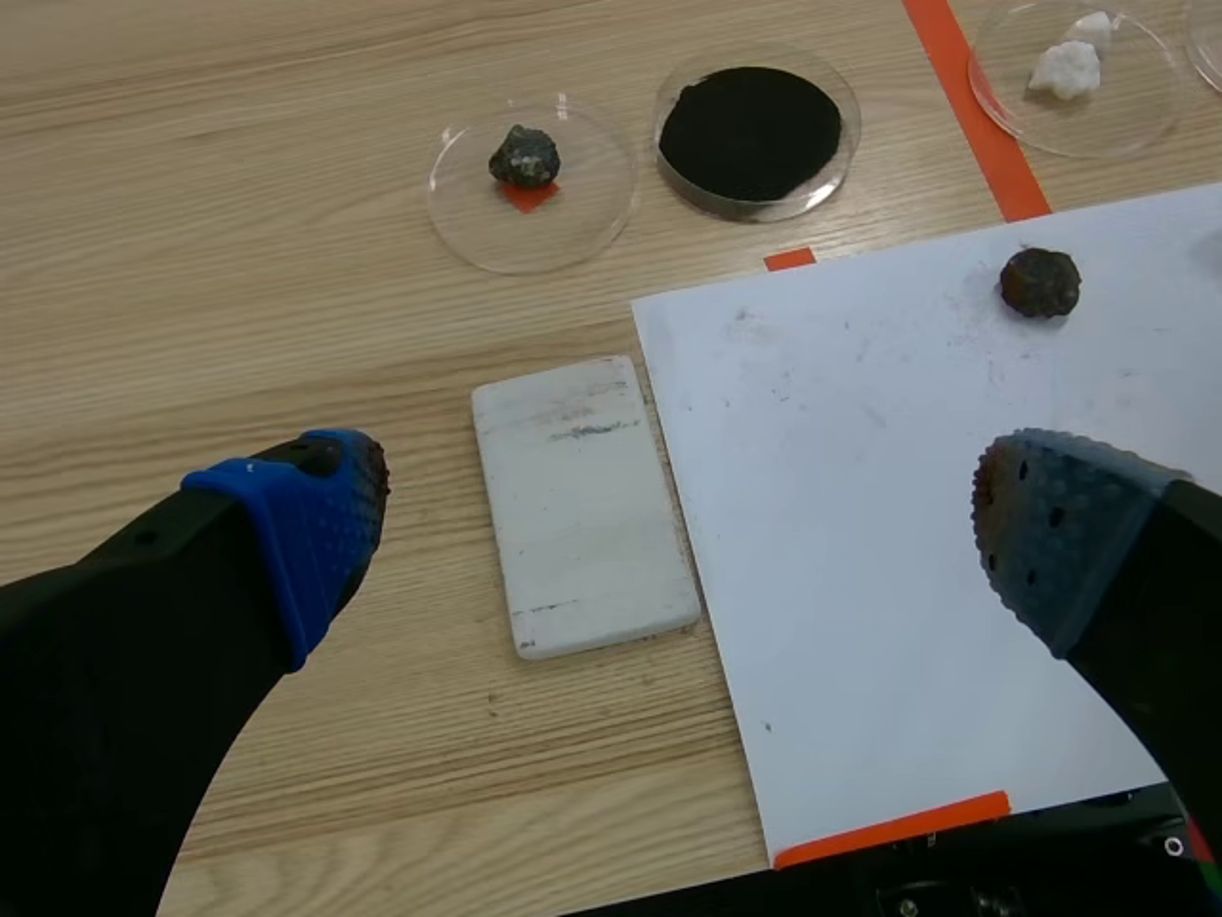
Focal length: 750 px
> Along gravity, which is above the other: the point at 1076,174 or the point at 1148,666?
It's the point at 1148,666.
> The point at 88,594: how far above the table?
Its height is 20 cm.
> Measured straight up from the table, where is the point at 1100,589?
Its height is 17 cm.
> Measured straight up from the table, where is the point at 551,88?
It's 0 cm up.
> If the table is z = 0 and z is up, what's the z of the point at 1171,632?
It's 18 cm up.
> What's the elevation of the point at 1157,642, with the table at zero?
It's 18 cm up.
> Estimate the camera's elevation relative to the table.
The camera is at 26 cm.
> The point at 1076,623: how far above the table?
It's 17 cm up.
